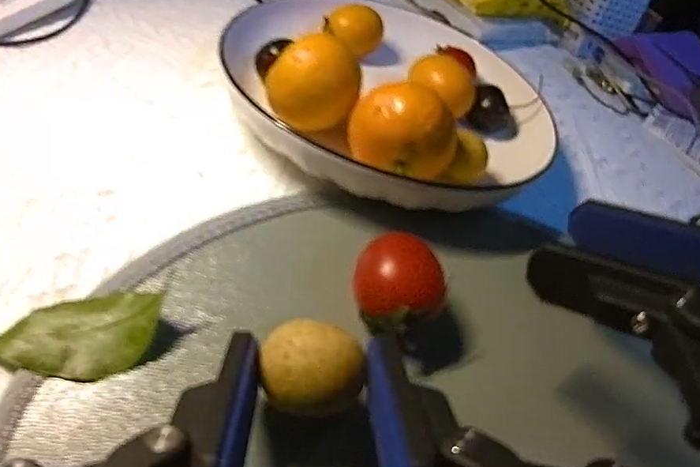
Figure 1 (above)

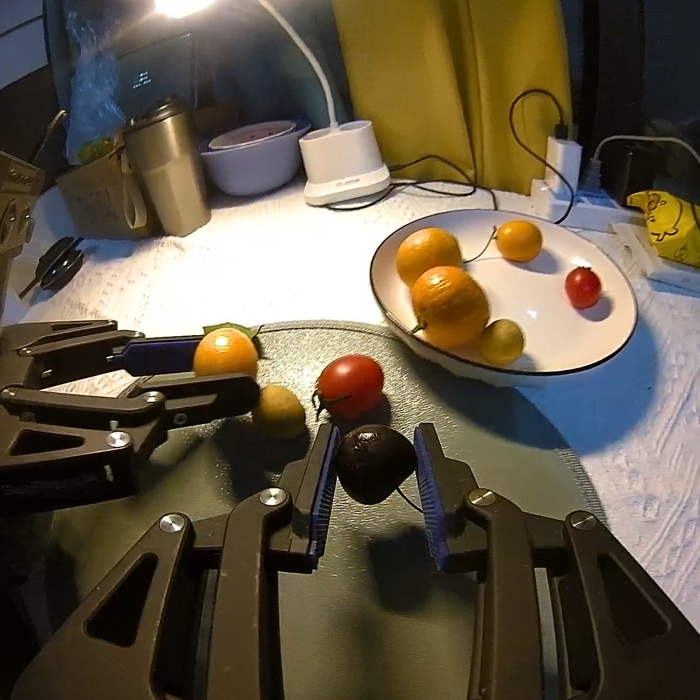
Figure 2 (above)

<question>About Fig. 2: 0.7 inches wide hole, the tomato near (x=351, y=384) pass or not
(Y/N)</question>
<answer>N.</answer>
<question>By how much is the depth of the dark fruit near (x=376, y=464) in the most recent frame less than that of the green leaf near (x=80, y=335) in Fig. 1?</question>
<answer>1.0 inches.</answer>
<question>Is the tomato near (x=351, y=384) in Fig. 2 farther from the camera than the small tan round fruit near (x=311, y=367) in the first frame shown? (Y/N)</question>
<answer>Y.</answer>
